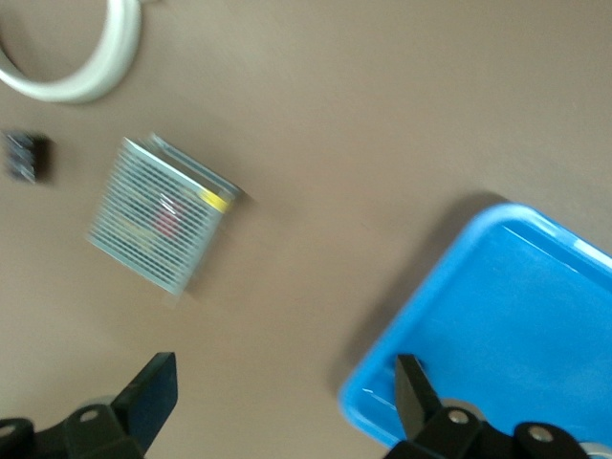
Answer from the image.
- The shallow bright blue plastic tray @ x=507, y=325 sideways from the fingers: how far? Use a full sentence.
- Measured left/right from the fingertips, the shallow bright blue plastic tray sits 196 millimetres right.
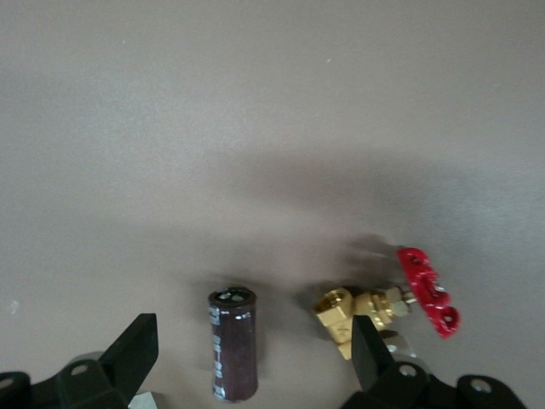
- The dark brown electrolytic capacitor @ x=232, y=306 sideways from the fingers: how far? Use a full sentence.
- Measured left/right from the fingertips, the dark brown electrolytic capacitor sits 14 millimetres left.
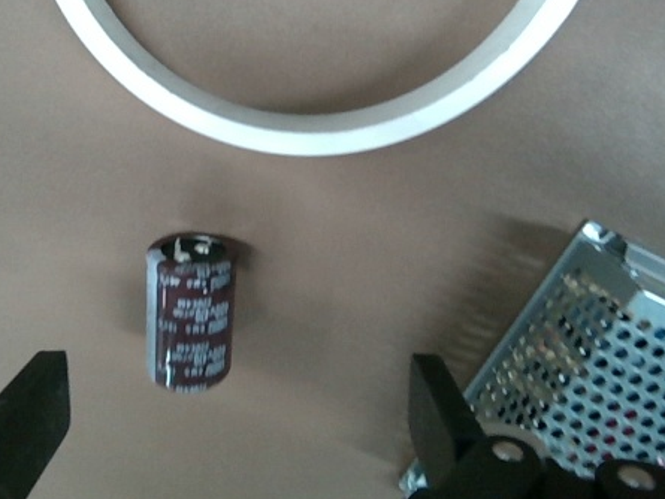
- The capacitor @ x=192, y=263 sideways from the fingers: how far? Use a full sentence.
- Measured left/right from the fingertips, the capacitor sits 16 millimetres left.
